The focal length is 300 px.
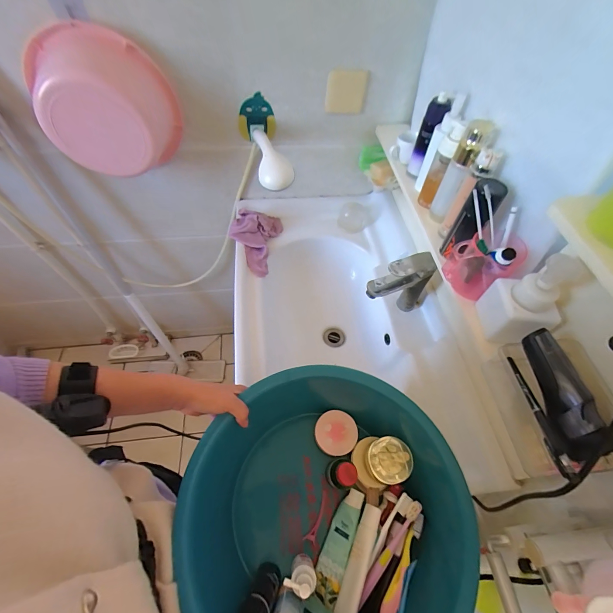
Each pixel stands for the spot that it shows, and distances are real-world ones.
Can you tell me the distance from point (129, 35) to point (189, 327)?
48.71 inches

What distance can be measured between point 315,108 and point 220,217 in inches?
17.66

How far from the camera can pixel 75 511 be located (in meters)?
0.236

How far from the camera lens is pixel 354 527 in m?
0.460

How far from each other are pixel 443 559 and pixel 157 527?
37.0 cm

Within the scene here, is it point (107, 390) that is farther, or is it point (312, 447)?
point (312, 447)

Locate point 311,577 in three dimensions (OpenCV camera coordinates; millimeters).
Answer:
(6, 346, 389)

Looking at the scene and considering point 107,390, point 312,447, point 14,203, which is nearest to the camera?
point 107,390

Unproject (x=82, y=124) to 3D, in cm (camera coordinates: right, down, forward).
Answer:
(-43.0, -34.9, 58.5)

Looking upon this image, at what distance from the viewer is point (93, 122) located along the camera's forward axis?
58.4 cm

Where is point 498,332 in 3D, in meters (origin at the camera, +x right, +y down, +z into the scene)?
(0.262, 0.035, 0.416)

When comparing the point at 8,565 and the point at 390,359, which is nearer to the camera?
the point at 8,565

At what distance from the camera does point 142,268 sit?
118.0 cm

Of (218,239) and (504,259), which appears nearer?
(504,259)

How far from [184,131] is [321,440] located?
0.780m

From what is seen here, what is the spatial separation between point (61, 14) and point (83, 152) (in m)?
0.222

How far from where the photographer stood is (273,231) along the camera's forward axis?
2.984 feet

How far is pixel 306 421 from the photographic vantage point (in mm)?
559

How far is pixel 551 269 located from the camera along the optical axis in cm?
35.0

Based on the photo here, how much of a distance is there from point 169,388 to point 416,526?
40.2 centimetres

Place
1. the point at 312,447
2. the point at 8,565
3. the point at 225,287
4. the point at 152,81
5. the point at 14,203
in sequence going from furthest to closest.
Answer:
the point at 225,287
the point at 14,203
the point at 152,81
the point at 312,447
the point at 8,565

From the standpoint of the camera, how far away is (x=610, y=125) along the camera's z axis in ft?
0.961

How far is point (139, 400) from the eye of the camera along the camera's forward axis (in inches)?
15.68
